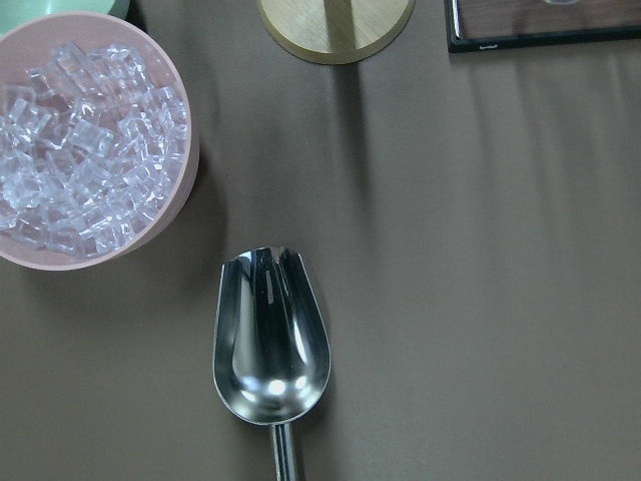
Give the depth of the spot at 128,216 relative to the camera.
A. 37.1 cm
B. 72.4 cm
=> A
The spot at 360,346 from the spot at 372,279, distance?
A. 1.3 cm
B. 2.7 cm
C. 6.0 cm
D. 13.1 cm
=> C
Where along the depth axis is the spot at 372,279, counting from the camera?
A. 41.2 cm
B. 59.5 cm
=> A
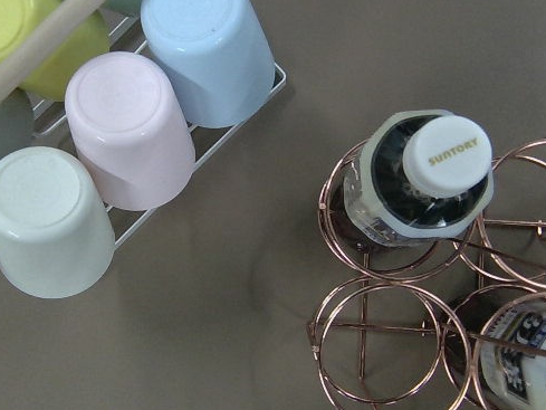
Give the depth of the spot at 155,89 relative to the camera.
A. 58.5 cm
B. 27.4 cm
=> B
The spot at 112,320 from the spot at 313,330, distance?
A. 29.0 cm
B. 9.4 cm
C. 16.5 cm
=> C
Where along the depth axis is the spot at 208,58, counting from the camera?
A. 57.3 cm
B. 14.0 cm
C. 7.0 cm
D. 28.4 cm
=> D
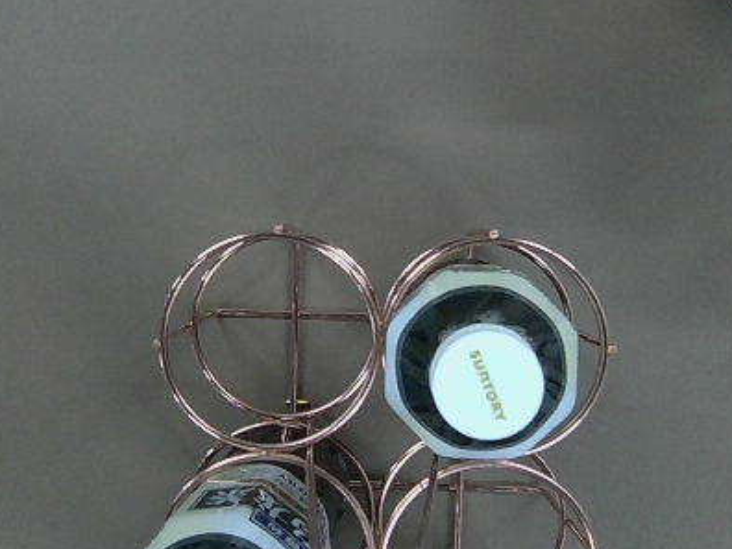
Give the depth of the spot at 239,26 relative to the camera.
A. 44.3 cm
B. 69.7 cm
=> A
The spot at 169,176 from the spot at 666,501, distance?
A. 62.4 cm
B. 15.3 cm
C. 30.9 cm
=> C
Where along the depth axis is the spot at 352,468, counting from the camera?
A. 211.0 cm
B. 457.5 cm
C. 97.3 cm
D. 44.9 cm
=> D
